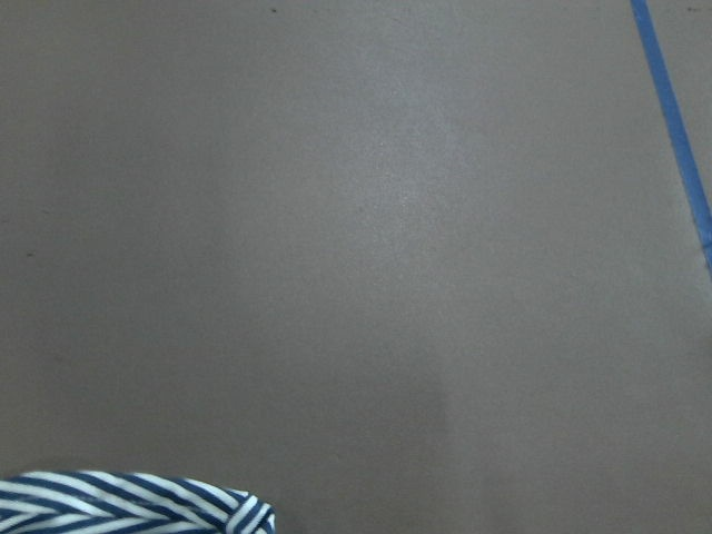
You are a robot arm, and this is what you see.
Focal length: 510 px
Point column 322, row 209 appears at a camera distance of 25.2 cm.
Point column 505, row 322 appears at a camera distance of 24.2 cm.
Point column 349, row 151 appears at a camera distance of 26.4 cm.
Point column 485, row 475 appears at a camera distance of 22.0 cm.
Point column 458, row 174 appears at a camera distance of 26.5 cm.
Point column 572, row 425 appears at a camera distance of 22.9 cm.
